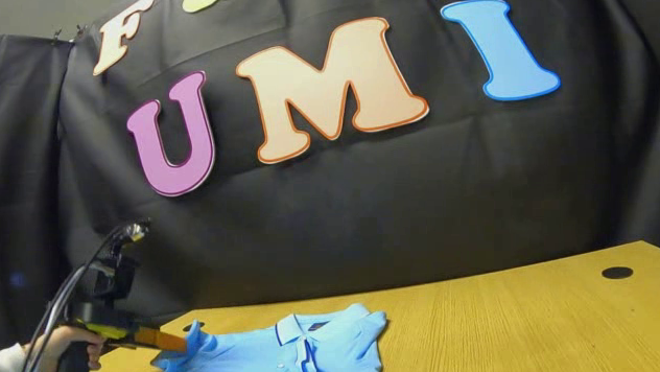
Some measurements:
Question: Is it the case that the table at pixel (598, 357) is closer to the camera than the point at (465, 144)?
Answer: yes

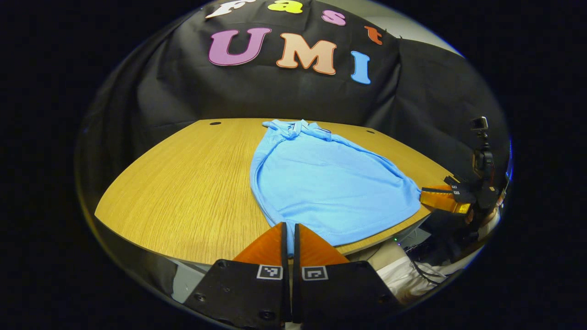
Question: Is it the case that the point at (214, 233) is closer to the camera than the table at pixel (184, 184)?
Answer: yes

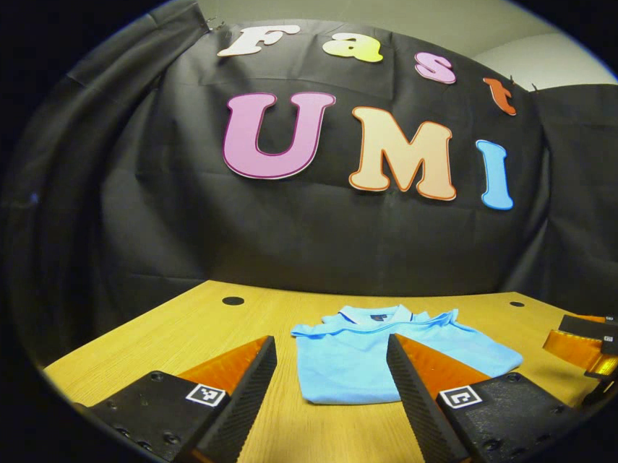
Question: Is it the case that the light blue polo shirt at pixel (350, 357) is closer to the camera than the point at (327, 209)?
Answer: yes

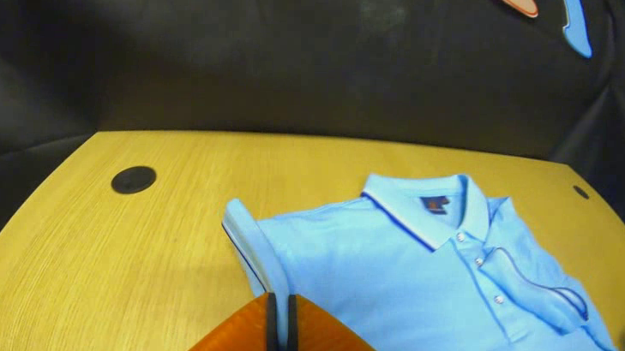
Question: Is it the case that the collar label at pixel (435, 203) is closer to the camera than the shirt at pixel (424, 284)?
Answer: no

